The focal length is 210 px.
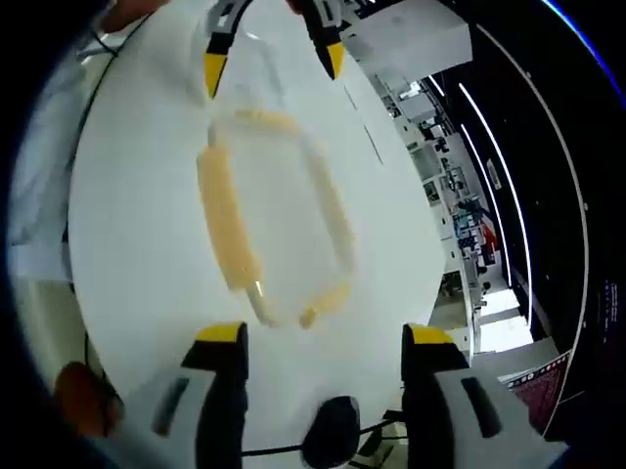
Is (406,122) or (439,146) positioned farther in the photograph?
(439,146)

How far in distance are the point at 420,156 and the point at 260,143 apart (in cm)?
229.7

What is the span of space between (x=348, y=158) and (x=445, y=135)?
17.462ft

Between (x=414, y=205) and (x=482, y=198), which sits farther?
(x=482, y=198)

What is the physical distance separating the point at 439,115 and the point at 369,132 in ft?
16.186

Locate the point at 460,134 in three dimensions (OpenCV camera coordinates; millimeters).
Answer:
(3337, -2540, 3757)

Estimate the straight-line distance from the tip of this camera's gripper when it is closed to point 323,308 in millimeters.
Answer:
75

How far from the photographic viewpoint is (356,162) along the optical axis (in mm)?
363

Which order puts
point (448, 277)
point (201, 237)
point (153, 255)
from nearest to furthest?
1. point (153, 255)
2. point (201, 237)
3. point (448, 277)

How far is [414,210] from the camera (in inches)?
23.78

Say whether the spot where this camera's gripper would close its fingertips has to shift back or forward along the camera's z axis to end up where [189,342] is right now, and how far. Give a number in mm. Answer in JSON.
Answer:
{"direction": "back", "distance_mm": 28}

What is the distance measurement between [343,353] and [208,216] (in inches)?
7.56

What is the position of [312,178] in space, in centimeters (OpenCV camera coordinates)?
(-1.4, -7.3, 24.5)

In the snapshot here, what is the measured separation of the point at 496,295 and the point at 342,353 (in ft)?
16.803

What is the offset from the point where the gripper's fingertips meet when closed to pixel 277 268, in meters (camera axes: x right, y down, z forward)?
(-0.051, -0.029, 0.045)

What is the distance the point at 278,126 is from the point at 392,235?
29.1 cm

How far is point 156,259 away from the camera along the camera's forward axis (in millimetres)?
99

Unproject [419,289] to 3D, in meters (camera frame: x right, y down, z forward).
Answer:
(0.228, 0.125, 0.446)

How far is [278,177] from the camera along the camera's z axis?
0.201 metres

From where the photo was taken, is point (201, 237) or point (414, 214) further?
point (414, 214)

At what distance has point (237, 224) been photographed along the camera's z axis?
0.491 feet

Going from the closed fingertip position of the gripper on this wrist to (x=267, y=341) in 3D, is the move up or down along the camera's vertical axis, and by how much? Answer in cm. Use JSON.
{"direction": "down", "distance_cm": 2.7}

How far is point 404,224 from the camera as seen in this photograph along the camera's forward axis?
0.478m

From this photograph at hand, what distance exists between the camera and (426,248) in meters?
0.611

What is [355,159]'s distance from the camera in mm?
364

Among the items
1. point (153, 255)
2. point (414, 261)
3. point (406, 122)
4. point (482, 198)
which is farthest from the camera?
point (482, 198)

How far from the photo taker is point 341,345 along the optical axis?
0.669ft
